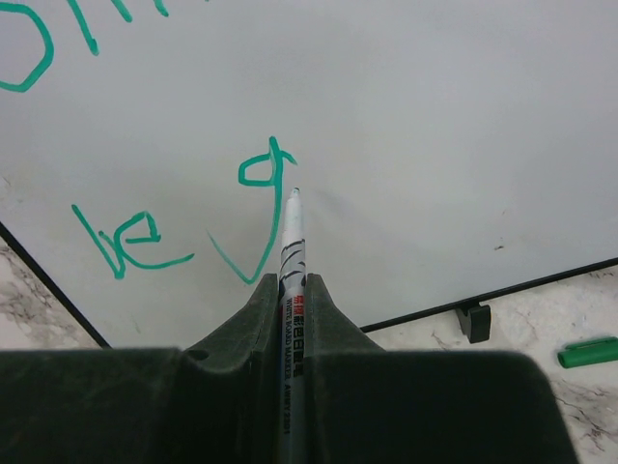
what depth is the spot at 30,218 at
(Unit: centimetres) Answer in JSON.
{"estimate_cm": 20.2}
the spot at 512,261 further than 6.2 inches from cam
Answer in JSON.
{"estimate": true}
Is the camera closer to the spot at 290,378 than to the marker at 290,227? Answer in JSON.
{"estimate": true}
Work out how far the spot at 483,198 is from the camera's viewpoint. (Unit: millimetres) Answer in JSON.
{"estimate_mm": 212}
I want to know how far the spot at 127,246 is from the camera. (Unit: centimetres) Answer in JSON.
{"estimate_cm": 21.4}
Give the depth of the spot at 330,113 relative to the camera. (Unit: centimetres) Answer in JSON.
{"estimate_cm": 18.2}
